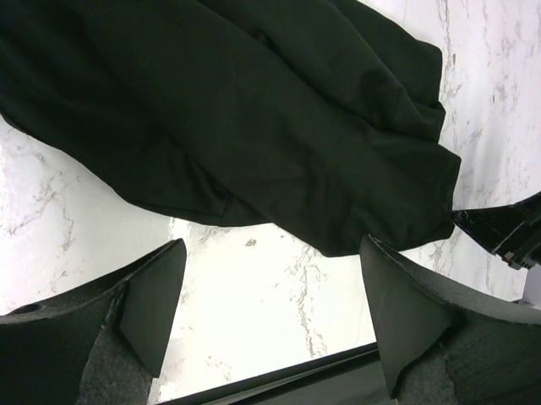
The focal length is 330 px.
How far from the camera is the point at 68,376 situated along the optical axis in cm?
6.7

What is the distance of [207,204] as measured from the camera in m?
0.270

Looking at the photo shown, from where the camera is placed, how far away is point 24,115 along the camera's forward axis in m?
0.192

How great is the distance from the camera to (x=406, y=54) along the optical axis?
36.6cm

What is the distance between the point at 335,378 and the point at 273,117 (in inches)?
12.46

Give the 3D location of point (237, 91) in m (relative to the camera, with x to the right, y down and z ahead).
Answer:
(-0.028, -0.083, 0.245)

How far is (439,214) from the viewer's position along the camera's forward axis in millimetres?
431

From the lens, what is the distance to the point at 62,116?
0.660ft

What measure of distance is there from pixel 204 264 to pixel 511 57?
570 mm

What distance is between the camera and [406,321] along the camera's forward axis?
0.097 metres

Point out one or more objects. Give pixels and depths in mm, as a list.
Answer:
- cloth (254,126): 265 mm

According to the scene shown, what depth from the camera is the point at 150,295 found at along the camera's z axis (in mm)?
106

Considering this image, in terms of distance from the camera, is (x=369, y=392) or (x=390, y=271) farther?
(x=369, y=392)

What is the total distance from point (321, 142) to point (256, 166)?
0.229 feet

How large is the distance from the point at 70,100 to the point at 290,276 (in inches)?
9.37

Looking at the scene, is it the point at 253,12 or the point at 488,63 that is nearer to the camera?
the point at 253,12

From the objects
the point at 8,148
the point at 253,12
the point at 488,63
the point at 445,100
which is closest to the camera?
the point at 8,148

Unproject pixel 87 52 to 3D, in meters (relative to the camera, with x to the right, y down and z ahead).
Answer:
(-0.116, -0.093, 0.202)
